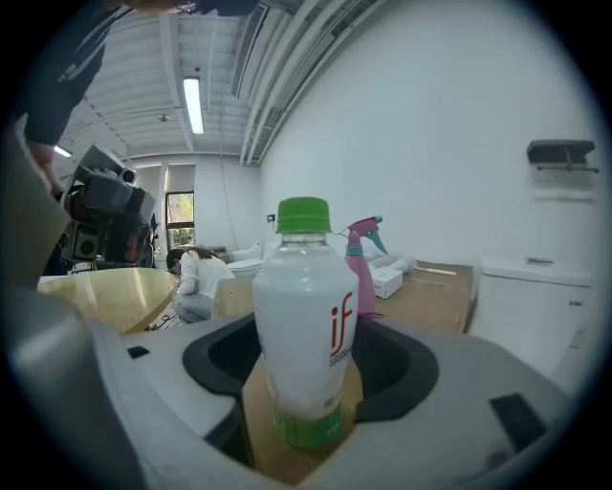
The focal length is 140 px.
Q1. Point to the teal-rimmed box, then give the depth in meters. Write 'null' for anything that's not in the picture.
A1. null

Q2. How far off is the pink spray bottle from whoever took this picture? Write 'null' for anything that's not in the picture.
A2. 0.22 meters.

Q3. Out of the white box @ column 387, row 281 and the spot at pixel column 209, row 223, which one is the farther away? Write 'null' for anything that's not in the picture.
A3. The spot at pixel column 209, row 223.

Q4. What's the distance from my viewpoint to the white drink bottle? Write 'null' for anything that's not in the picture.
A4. 0.06 meters.

